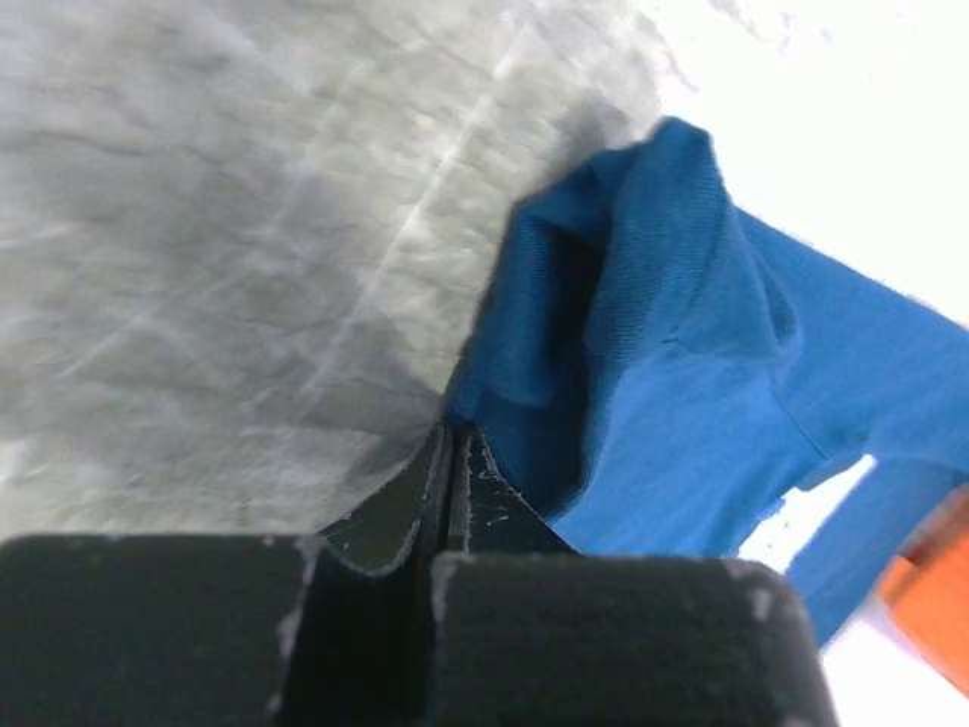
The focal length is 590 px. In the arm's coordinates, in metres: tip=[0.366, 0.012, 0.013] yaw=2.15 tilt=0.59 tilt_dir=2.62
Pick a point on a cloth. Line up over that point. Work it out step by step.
Cloth: pixel (674, 367)
Where the gripper would land: (451, 428)
Error right in the image ~ 0.074 m
Error up in the image ~ -0.003 m
Image right, in the arm's axes = (cos(yaw), sin(yaw)) = (cos(2.15), sin(2.15)) = (-0.547, 0.837)
Image up, in the arm's axes = (-sin(yaw), cos(yaw)) = (-0.837, -0.547)
Move = error right * image right + error up * image up = 0.074 * (-0.547, 0.837) + (-0.003) * (-0.837, -0.547) = (-0.038, 0.064) m
New position = tip + move = (0.366, 0.012) + (-0.038, 0.064) = (0.328, 0.076) m
Length of the move = sqrt((-0.038)**2 + 0.064**2) = 0.074 m
Already lined up (within 0.02 m)? 0.074 >= 0.02, so no
